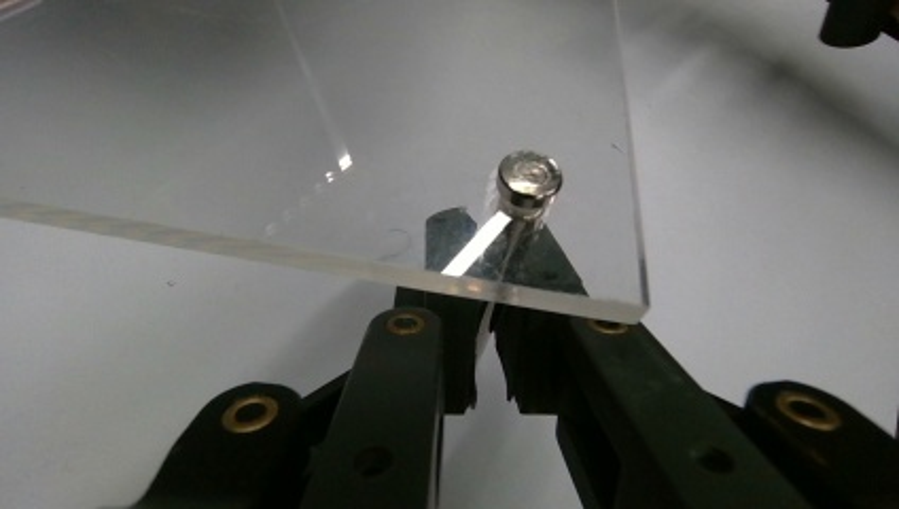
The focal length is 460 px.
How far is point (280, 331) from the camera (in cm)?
11.1
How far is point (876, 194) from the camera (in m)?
0.23
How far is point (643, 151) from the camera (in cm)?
18.8
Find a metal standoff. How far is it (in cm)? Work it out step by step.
Pixel: (529, 174)
Opposite edges: (497, 185), (560, 185)
Span in the image = 560 - 497 = 63 px
True span: about 1.2 cm
Distance = focal length * true span / span in the image = 460 * 1.2 / 63 = 8.8 cm
